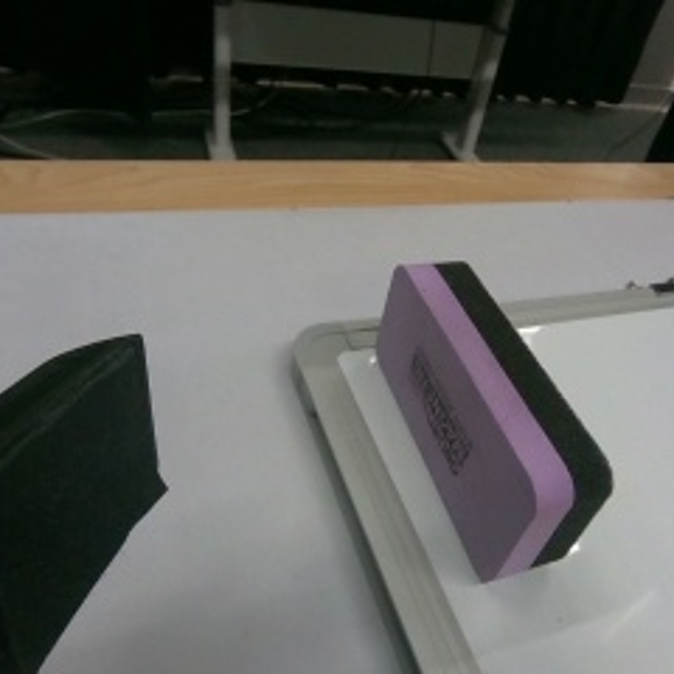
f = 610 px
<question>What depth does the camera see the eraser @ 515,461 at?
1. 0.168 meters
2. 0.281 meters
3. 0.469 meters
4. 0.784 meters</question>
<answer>1</answer>
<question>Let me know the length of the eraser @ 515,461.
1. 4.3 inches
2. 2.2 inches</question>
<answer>1</answer>
